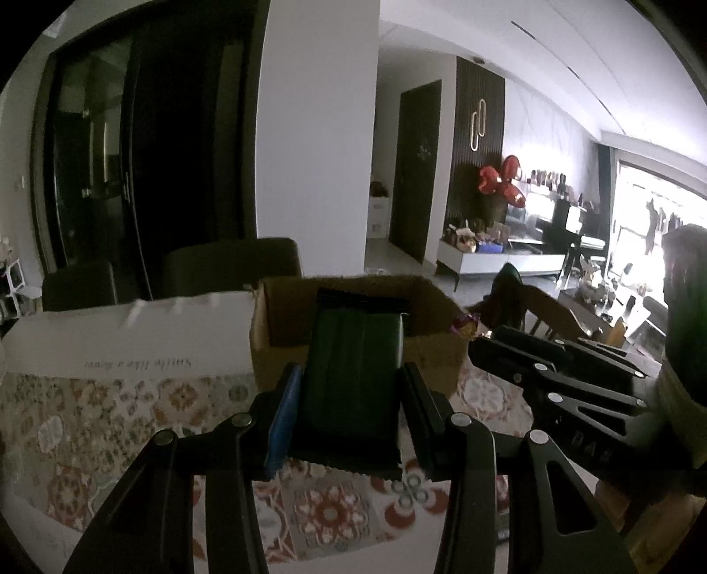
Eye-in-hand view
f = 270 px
The point at (x=463, y=250) from the point at (x=388, y=221), distance, in metres? Roughly is fine. Format: JSON Answer: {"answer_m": 1.6}
The point at (x=335, y=372) from the point at (x=477, y=197), distance, in metres? Roughly is fine. Format: JSON Answer: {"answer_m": 2.8}
The point at (x=360, y=189) from the point at (x=324, y=371), distance, in metres? Roughly is fine. Format: JSON Answer: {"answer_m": 1.4}
